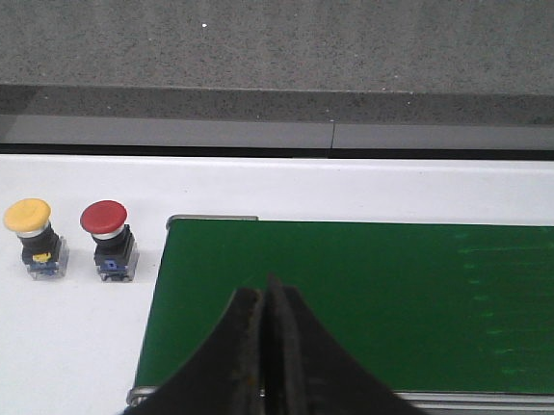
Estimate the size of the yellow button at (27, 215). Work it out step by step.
Actual size ≈ 3.7 cm
Edge pixels: (4, 215), (49, 215)
Size in the image = 49 - 4 = 45 px
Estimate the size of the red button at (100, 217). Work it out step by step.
Actual size ≈ 3.7 cm
Edge pixels: (81, 217), (125, 217)
Size in the image = 125 - 81 = 44 px
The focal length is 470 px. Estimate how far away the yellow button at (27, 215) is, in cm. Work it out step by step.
Distance from the camera = focal length × actual size / size in the image = 470 × 3.7 / 45 = 38.6 cm
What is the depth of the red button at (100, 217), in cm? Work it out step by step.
Distance from the camera = focal length × actual size / size in the image = 470 × 3.7 / 44 = 39.5 cm
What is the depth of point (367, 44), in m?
0.582
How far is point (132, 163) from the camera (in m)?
0.569
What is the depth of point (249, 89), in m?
0.510
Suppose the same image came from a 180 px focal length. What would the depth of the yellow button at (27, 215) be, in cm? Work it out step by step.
Distance from the camera = focal length × actual size / size in the image = 180 × 3.7 / 45 = 14.8 cm
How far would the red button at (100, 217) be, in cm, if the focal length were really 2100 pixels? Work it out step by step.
Distance from the camera = focal length × actual size / size in the image = 2100 × 3.7 / 44 = 176.6 cm
